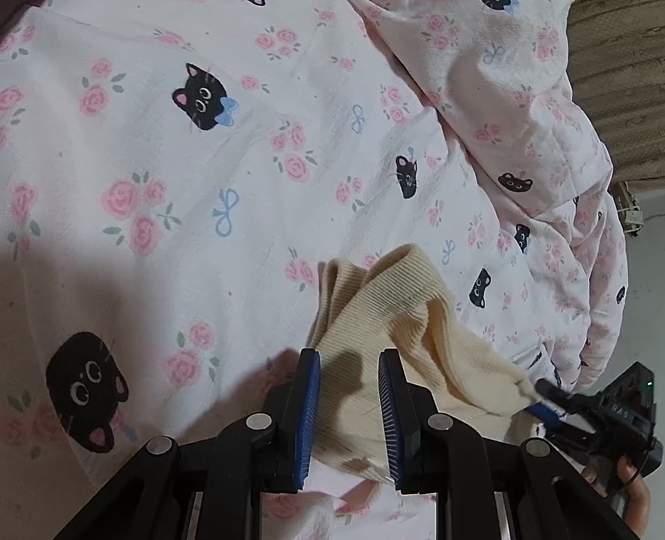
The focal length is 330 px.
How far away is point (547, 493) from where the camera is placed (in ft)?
0.15

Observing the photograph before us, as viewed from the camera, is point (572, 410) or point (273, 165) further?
point (572, 410)

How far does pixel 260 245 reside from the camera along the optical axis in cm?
12.7

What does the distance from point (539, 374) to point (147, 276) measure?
0.44 m

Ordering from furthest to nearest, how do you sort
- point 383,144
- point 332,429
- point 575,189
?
point 575,189 > point 383,144 > point 332,429

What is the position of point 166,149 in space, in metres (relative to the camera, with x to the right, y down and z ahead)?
(-0.057, -0.041, 0.097)

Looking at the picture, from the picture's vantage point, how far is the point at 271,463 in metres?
0.07

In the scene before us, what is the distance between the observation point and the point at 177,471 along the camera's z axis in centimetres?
6.3

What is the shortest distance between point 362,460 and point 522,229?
290 millimetres

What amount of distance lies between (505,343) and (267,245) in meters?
0.26

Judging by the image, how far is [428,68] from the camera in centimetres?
19.3

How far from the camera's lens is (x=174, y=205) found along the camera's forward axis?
97 millimetres

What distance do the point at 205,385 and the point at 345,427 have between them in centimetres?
6.2

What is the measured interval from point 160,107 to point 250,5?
0.377 ft

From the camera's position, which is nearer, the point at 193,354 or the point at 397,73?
the point at 193,354

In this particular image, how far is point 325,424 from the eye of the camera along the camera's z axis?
0.12 m

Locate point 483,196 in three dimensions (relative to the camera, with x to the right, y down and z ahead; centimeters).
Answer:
(13.0, -6.5, 25.9)

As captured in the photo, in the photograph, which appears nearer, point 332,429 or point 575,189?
point 332,429

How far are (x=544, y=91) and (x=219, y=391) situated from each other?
0.28 m

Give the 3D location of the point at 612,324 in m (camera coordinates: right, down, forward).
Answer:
(0.488, 0.093, 0.416)

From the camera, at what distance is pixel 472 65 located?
18.1 centimetres

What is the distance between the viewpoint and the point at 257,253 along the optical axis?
0.410ft

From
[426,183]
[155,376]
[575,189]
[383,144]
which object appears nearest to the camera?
[155,376]
